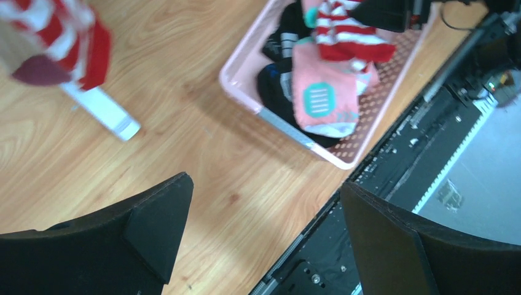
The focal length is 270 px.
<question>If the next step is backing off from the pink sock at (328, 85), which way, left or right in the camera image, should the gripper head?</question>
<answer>Left</answer>
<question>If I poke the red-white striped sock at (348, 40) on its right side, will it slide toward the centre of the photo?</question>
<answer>Yes</answer>
